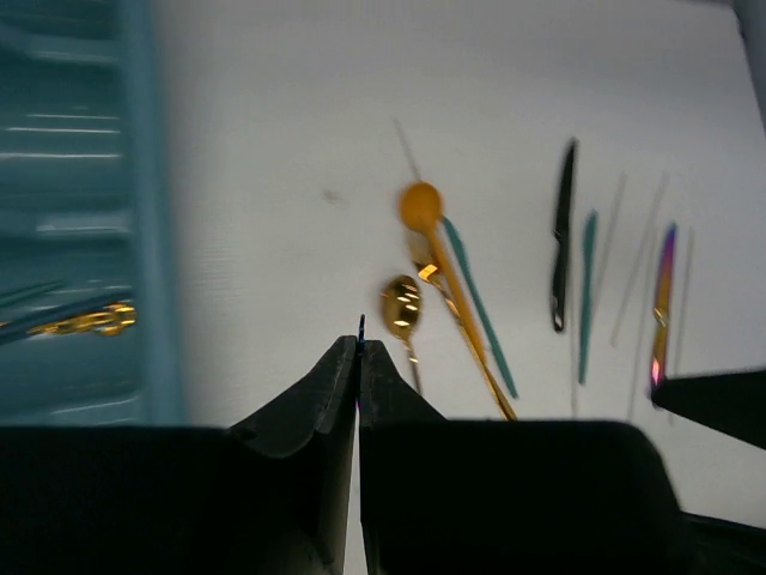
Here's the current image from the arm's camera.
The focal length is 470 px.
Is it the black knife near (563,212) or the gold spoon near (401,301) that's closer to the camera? The gold spoon.
